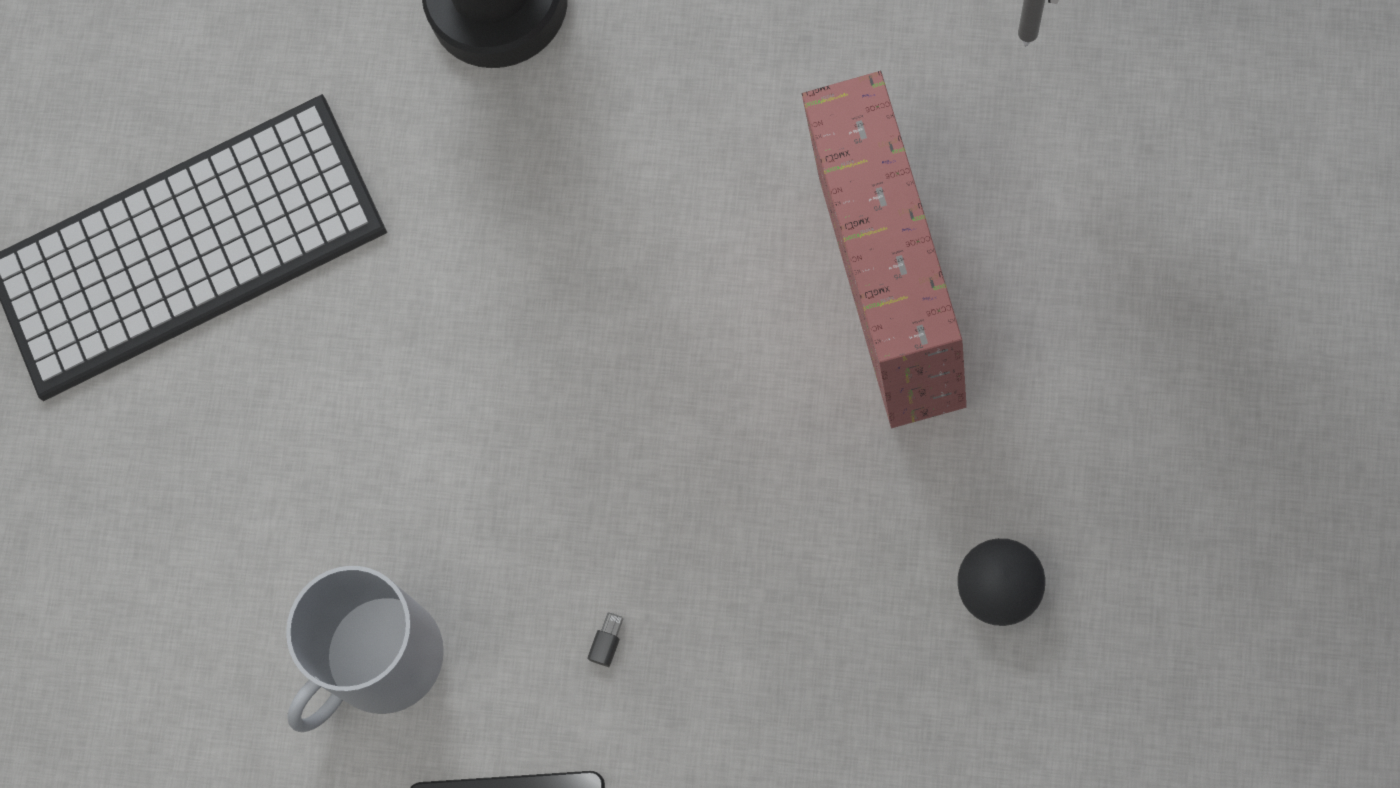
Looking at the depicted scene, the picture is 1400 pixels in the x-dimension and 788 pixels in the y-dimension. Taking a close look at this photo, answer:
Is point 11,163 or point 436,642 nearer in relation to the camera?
point 436,642

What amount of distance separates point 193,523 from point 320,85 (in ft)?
1.214

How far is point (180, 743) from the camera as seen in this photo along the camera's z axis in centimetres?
177.7

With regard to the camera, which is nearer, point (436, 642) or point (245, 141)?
point (436, 642)

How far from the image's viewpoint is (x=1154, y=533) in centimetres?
173.0

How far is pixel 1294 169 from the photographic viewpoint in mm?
1796

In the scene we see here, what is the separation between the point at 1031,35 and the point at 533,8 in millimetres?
410

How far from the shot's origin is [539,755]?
5.710ft

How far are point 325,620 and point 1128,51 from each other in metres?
0.751

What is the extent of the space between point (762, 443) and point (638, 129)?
0.909 feet

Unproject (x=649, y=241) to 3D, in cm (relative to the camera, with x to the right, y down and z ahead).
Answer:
(-3.9, -11.8, 184.4)

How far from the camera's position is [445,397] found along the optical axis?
182.9 centimetres

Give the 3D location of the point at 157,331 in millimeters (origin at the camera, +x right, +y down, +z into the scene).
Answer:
(-424, -49, 1859)

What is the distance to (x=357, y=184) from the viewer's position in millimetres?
1874

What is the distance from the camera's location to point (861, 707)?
172.1 centimetres

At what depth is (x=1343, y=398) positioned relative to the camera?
1741 millimetres

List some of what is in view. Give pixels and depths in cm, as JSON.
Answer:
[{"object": "plug", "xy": [606, 641], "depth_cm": 174.3}, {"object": "keyboard", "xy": [185, 247], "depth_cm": 187.3}]
